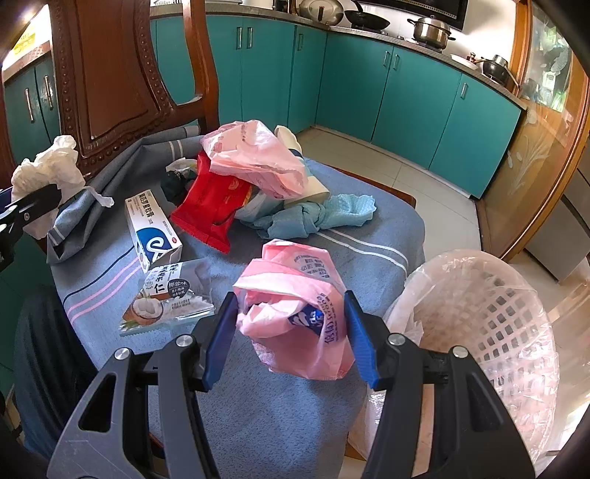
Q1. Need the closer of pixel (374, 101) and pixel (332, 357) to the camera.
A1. pixel (332, 357)

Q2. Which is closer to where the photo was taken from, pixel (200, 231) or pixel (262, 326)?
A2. pixel (262, 326)

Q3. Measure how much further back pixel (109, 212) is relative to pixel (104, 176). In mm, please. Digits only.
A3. 39

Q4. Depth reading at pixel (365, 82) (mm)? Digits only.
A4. 1095

